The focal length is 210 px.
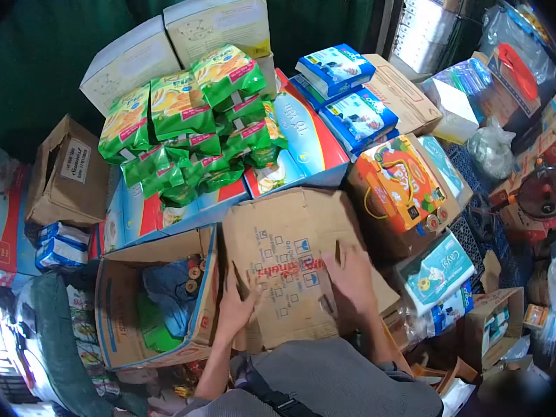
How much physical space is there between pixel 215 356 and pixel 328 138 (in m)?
0.636

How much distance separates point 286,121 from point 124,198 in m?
0.601

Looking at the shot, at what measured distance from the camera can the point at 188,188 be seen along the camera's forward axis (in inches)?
20.49

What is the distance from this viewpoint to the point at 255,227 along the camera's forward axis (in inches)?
20.64

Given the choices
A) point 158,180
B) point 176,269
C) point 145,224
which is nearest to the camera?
point 158,180

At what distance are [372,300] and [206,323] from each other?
15.53 inches

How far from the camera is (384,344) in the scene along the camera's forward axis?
0.354 meters

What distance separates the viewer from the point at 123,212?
0.570 meters

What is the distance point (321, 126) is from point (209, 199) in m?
0.391

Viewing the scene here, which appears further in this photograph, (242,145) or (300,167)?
(300,167)

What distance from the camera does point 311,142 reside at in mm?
596

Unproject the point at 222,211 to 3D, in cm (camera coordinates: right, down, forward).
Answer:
(-15.4, 0.8, 58.0)

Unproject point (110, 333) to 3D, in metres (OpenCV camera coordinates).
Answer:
(-0.529, 0.403, 0.432)

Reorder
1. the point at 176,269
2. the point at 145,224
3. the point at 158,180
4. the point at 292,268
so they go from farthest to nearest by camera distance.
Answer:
the point at 176,269
the point at 145,224
the point at 292,268
the point at 158,180

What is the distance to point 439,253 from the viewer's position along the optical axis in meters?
0.576

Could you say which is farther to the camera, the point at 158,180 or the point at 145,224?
the point at 145,224

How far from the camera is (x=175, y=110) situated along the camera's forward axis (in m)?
0.308

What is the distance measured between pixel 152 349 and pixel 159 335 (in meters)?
0.070

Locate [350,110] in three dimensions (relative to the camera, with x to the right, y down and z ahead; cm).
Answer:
(23.3, -31.0, 60.1)

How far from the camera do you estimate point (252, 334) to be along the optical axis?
45.2 cm

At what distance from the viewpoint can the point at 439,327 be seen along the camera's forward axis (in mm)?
500

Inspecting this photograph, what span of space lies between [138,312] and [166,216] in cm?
42.6
